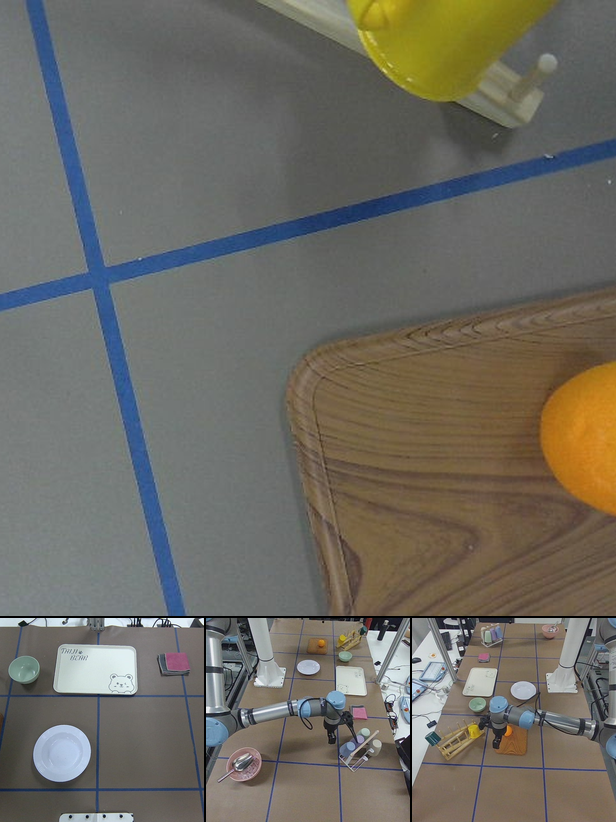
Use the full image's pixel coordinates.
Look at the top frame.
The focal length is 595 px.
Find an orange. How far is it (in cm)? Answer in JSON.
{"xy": [599, 436], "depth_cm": 27.0}
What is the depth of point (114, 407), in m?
0.352
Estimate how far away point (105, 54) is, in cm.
35.7
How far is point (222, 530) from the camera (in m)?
0.345
